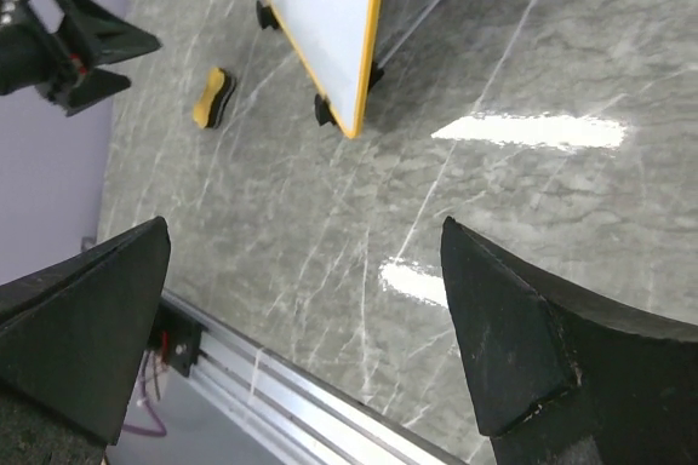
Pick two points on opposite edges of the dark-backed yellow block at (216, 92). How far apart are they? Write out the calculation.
Actual size ≈ 7.4 cm
Opposite edges: (201, 127), (225, 72)
Size in pixels = √((225 − 201)² + (127 − 72)²) = 60 px
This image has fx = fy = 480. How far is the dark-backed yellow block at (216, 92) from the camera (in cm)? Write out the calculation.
Depth = focal length × actual size / size in pixels = 480 × 7.4 / 60 = 59.2 cm
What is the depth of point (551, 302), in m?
0.083
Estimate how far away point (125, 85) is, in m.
0.550
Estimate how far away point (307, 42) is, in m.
0.392
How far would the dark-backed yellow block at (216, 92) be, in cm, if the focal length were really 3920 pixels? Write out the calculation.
Depth = focal length × actual size / size in pixels = 3920 × 7.4 / 60 = 483.5 cm
